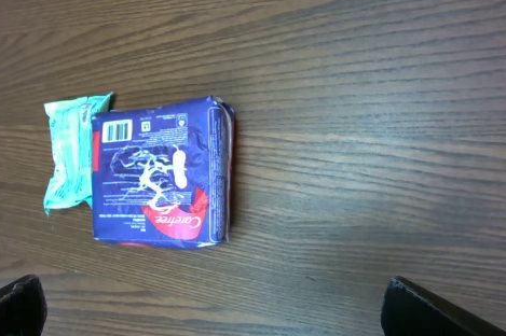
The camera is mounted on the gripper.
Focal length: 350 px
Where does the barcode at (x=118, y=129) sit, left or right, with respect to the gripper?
left
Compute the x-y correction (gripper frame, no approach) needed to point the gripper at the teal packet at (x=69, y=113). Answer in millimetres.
155 mm left and 32 mm down
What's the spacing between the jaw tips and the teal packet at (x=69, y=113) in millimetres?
332 mm
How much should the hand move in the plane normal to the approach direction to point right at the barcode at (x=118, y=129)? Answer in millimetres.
85 mm left and 27 mm down
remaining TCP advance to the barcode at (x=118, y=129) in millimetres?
225 mm
